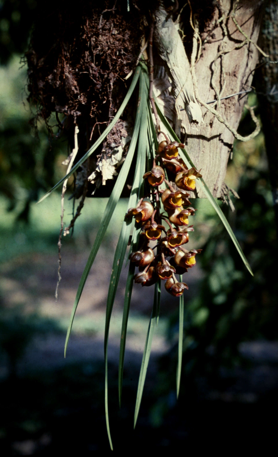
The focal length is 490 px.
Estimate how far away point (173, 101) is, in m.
0.563
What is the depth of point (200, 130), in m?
0.574
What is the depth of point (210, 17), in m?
0.574
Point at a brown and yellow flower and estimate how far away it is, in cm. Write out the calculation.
Position in the image: (174, 199)
Endpoints: (161, 199), (188, 199)
Size in the image = 188 − 161 = 27 px
True size ≈ 2.7 cm
Distance = focal length × true size / size in the image = 490 × 2.7 / 27 = 49.0 cm
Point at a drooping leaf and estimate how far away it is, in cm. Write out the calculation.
Position in the image: (137, 232)
Endpoints: (120, 401), (141, 74)
Size in the image = √((141 − 120)² + (401 − 74)²) = 328 px
True size ≈ 34.5 cm
Distance = focal length × true size / size in the image = 490 × 34.5 / 328 = 51.5 cm
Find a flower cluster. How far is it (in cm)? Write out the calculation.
Position in the image: (172, 219)
Endpoints: (165, 288), (172, 141)
Size in the image = √((172 − 165)² + (288 − 141)²) = 147 px
True size ≈ 14.7 cm
Distance = focal length × true size / size in the image = 490 × 14.7 / 147 = 49.0 cm
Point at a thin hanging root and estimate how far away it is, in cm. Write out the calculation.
Position in the image: (63, 194)
Endpoints: (56, 299), (75, 125)
Size in the image = √((75 − 56)² + (299 − 125)²) = 175 px
True size ≈ 21.0 cm
Distance = focal length × true size / size in the image = 490 × 21.0 / 175 = 58.8 cm
